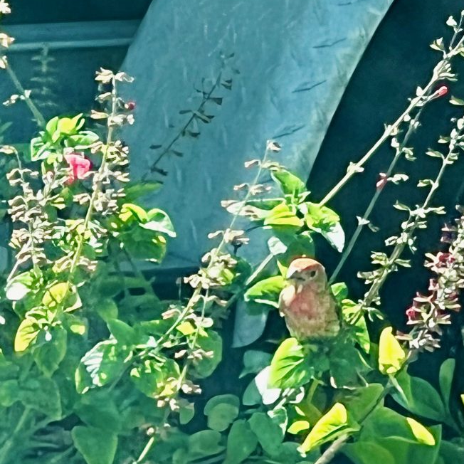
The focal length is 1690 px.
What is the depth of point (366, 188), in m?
1.767
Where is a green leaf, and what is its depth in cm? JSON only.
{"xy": [398, 460], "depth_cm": 168.4}
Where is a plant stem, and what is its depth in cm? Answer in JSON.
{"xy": [374, 196], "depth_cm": 170.1}
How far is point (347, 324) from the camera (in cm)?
165.1
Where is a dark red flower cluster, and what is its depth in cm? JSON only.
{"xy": [443, 282], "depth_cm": 160.1}
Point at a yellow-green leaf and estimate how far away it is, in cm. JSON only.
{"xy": [327, 428], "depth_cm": 161.4}
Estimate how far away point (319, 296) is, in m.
1.595
